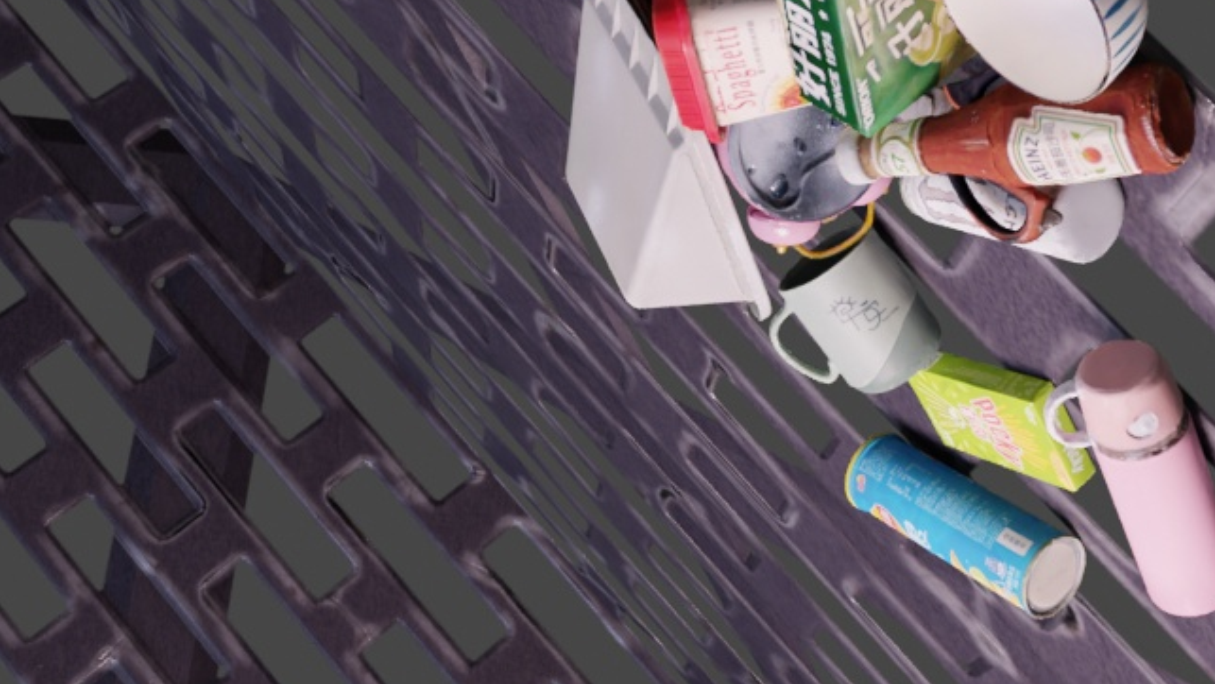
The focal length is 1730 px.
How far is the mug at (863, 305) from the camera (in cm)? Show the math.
Edge pixels: (802, 258), (878, 393)
Actual span across the line of sight ~ 11.5 cm
Span in pixels = sqrt((878 - 802)**2 + (393 - 258)**2) = 155 px
Distance = focal length * actual span / span in pixels = 1730 * 11.5 / 155 = 128.4 cm
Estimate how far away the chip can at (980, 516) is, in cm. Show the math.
Edge pixels: (850, 459), (1078, 590)
Actual span across the line of sight ~ 21.5 cm
Span in pixels = sqrt((1078 - 850)**2 + (590 - 459)**2) = 263 px
Distance = focal length * actual span / span in pixels = 1730 * 21.5 / 263 = 141.4 cm
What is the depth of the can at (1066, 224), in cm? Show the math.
Edge pixels: (902, 204), (1124, 213)
Actual span across the line of sight ~ 13.5 cm
Span in pixels = sqrt((1124 - 902)**2 + (213 - 204)**2) = 222 px
Distance = focal length * actual span / span in pixels = 1730 * 13.5 / 222 = 105.2 cm
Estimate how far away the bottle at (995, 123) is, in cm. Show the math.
Edge pixels: (837, 155), (1193, 114)
Actual span across the line of sight ~ 19.7 cm
Span in pixels = sqrt((1193 - 837)**2 + (155 - 114)**2) = 358 px
Distance = focal length * actual span / span in pixels = 1730 * 19.7 / 358 = 95.2 cm
